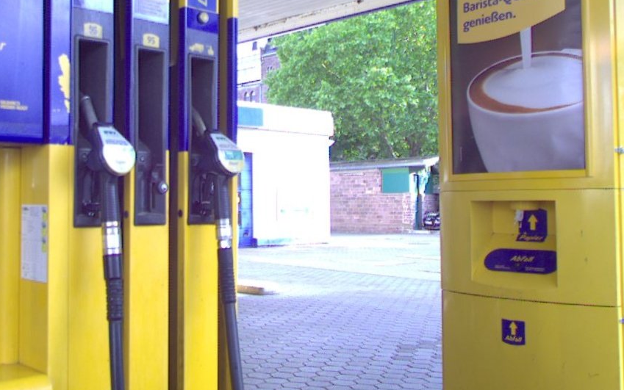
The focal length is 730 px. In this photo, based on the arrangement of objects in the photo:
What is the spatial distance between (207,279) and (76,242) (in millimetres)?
10309

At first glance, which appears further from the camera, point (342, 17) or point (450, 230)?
point (342, 17)

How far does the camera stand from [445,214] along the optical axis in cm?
402

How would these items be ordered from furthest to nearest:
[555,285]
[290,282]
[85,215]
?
[85,215] > [555,285] > [290,282]

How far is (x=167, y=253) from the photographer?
10262mm

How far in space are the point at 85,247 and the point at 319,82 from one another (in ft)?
72.6

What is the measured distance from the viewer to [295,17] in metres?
13.7

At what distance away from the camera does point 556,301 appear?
11776 millimetres

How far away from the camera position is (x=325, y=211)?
85.3ft

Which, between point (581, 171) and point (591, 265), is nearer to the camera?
point (581, 171)

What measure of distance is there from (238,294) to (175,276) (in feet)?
3.48

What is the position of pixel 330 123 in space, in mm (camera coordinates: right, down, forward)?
(584, -2424, 26108)

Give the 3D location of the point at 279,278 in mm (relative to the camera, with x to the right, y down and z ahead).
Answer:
(-633, 1518, 13853)

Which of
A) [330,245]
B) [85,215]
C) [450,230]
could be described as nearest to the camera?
[450,230]

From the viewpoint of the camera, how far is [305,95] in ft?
130

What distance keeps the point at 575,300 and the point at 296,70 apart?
1194 inches

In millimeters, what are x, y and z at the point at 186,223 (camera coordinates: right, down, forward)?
(-1885, 423, 10827)

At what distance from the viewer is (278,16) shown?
543 inches

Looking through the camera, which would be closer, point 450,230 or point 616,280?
point 450,230

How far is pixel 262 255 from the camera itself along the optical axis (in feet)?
66.7

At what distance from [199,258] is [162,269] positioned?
0.71 meters

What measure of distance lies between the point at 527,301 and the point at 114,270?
7.88 m

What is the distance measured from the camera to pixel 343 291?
1201 centimetres
